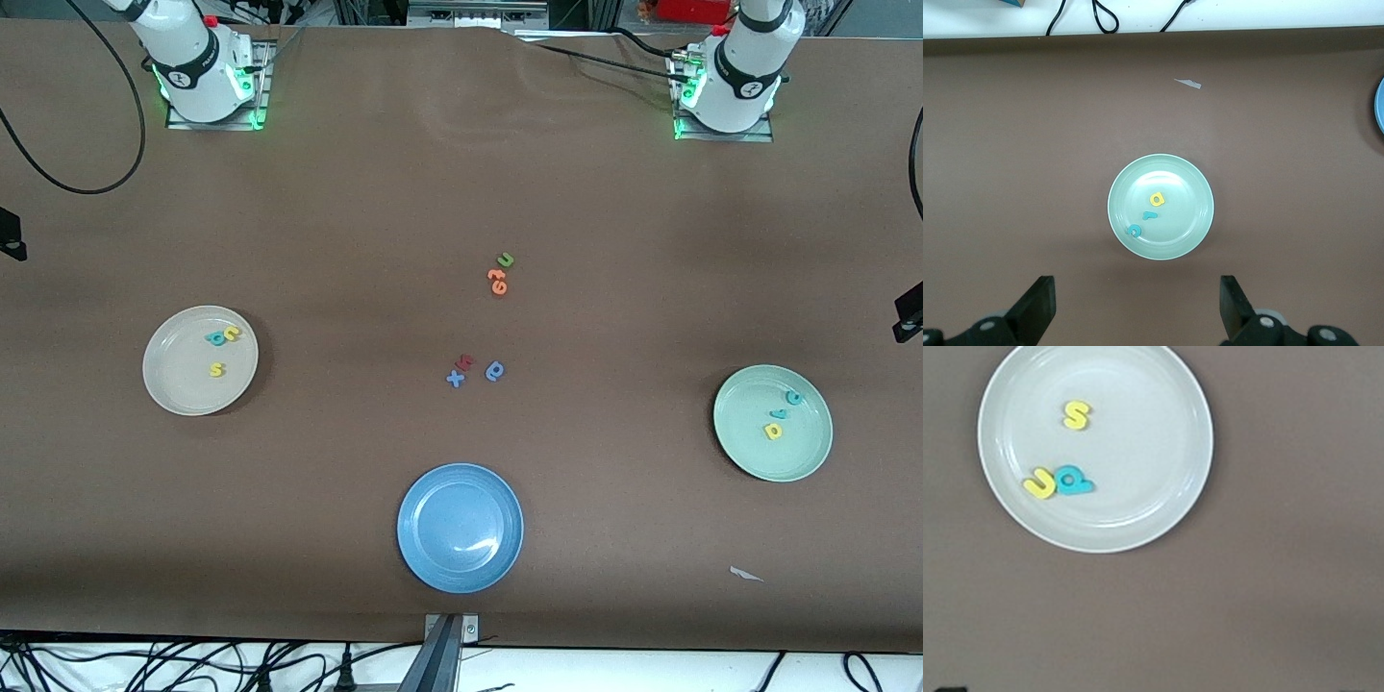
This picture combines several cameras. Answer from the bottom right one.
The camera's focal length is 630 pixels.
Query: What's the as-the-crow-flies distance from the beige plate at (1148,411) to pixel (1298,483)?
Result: 14.9 cm
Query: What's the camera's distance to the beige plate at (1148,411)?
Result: 54.2 cm
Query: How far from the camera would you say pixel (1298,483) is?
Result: 55.4 cm
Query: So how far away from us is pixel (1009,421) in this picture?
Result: 55.2 cm
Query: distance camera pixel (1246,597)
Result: 58.6 cm
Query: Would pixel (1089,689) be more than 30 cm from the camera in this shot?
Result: yes
